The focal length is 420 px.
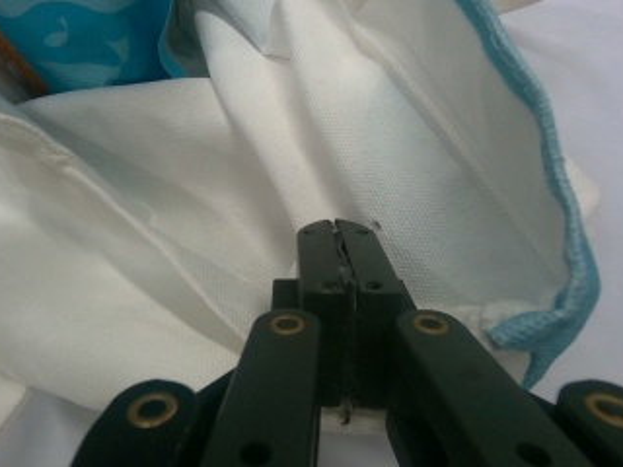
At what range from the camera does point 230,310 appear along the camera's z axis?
0.120 m

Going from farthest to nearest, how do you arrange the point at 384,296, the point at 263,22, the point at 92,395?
the point at 263,22 > the point at 92,395 > the point at 384,296

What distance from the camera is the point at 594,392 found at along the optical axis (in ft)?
0.194

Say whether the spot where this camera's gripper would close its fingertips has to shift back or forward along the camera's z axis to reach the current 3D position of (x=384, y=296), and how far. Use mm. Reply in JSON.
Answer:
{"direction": "back", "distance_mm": 34}

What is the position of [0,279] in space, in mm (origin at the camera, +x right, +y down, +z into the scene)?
(-89, 13, 117)

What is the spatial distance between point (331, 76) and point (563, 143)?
111mm

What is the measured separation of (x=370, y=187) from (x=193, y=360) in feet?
0.221

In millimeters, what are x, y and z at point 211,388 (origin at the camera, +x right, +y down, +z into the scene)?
(-16, 24, 66)

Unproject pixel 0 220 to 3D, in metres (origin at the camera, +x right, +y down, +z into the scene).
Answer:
(-0.091, -0.004, 0.120)

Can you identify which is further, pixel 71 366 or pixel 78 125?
pixel 78 125

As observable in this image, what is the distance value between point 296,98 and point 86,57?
74 mm

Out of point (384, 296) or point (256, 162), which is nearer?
point (384, 296)

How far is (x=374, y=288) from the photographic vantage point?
0.270 feet

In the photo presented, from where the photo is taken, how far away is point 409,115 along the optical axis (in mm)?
109

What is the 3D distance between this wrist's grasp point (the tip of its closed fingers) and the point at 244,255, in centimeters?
3.7

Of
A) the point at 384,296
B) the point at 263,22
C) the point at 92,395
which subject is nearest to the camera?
the point at 384,296

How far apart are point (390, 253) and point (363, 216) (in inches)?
0.47

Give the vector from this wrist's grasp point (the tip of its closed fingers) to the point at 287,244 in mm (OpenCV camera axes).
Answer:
(-13, -3, 19)

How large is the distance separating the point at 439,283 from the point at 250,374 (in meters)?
0.053

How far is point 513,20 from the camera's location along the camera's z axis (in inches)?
8.70

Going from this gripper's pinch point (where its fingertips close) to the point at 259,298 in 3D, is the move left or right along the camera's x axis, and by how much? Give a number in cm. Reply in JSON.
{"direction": "left", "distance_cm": 2.1}

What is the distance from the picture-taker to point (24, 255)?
0.399 ft

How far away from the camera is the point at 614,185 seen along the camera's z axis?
15.6cm

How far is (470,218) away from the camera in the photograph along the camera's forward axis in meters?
0.098

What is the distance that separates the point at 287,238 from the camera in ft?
0.427
